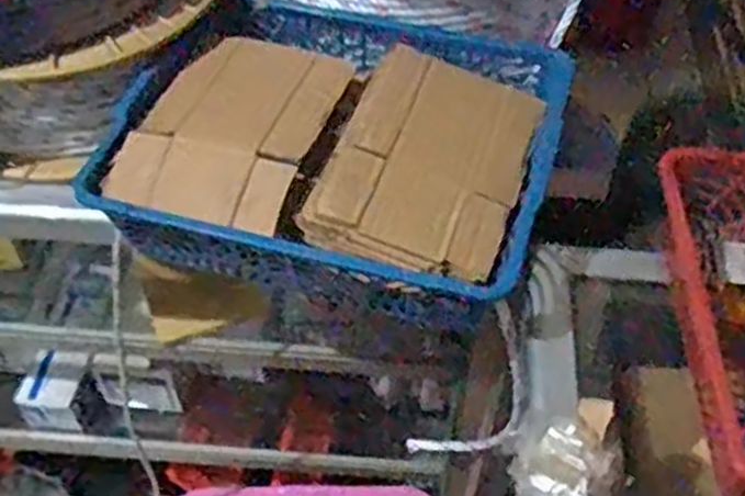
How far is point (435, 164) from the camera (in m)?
0.60
